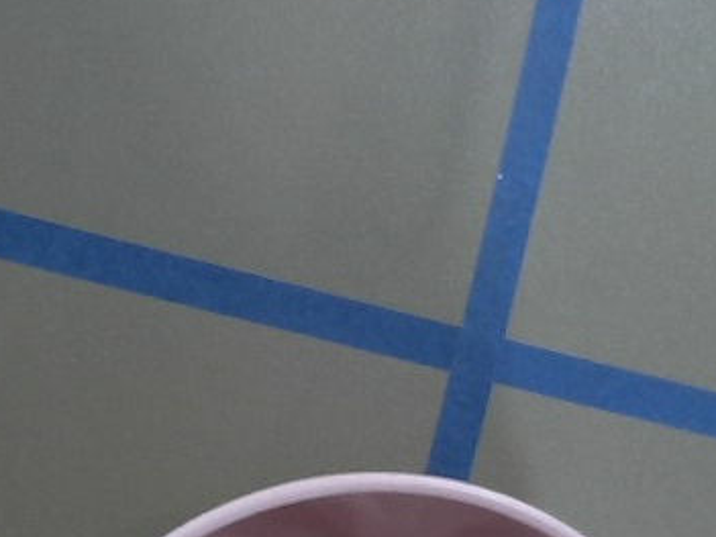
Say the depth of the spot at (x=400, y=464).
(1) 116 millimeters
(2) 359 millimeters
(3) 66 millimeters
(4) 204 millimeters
4
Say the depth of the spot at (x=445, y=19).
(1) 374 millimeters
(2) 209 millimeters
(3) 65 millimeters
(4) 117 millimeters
2
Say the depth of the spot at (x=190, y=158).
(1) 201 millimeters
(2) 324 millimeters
1
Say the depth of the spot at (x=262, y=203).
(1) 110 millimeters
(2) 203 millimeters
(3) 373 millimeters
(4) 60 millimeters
2
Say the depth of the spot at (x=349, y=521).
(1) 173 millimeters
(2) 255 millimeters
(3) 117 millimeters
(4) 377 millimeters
1
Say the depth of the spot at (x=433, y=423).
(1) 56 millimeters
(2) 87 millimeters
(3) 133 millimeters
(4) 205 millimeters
4
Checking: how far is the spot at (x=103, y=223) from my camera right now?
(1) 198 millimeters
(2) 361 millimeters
1
